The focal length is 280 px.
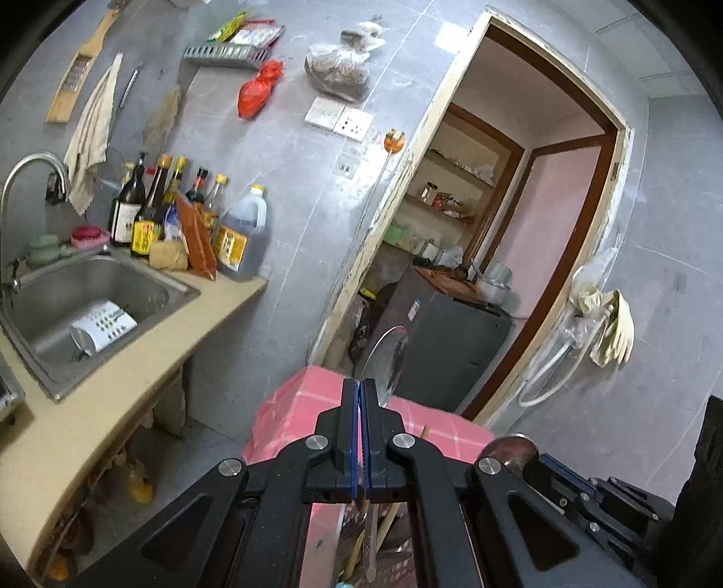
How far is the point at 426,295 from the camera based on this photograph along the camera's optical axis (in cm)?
122.0

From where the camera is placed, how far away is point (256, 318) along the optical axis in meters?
0.819

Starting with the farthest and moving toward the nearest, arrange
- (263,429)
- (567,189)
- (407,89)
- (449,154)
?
(449,154), (567,189), (407,89), (263,429)

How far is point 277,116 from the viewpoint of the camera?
597mm

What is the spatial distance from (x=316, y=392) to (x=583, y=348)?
82.1 cm

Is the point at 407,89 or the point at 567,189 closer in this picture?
the point at 407,89

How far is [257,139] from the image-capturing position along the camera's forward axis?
62.3 centimetres

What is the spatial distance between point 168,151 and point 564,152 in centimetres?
199.6

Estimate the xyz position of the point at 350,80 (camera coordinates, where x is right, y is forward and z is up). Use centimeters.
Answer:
(-1.6, 49.8, 57.1)

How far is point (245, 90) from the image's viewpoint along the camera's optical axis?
0.497 m

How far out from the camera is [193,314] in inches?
18.67

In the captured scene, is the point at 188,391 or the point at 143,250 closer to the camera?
the point at 143,250

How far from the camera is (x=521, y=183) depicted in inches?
61.46

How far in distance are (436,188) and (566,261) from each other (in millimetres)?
1287

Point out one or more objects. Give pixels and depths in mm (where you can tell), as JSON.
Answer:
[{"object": "big oil jug", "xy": [242, 240], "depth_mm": 634}, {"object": "beige counter", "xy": [136, 389], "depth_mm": 271}, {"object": "steel sink", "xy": [97, 290]}]

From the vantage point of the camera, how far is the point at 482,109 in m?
1.481

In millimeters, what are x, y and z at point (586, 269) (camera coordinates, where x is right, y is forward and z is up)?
(784, 704, 157)

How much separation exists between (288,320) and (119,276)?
0.511 metres
